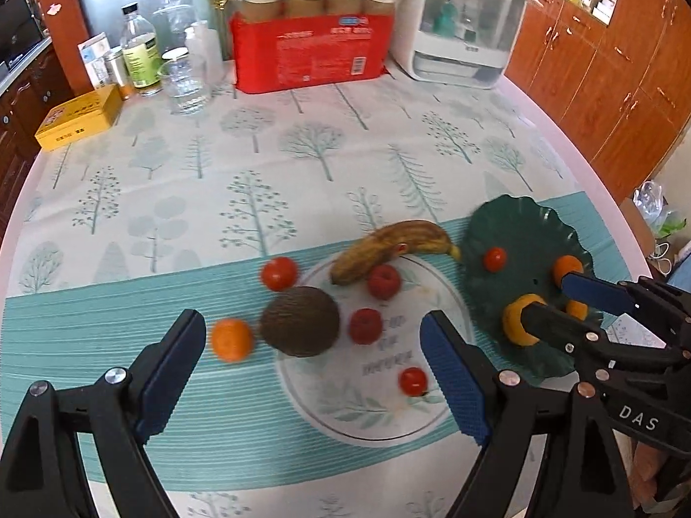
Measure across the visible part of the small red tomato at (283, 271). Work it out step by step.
Real size ≈ 3.7 cm
Opposite edges: (262, 281), (296, 266)
Size in pixels = √((296 − 262)² + (281 − 266)²) = 37 px
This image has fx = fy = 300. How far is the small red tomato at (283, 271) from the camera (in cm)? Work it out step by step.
Depth = focal length × real size ÷ size in pixels = 300 × 3.7 ÷ 37 = 30.0 cm
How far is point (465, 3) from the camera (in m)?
0.40
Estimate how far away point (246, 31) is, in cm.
37.6
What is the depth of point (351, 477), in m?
0.20
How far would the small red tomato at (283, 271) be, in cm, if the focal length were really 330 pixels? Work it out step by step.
Depth = focal length × real size ÷ size in pixels = 330 × 3.7 ÷ 37 = 33.0 cm
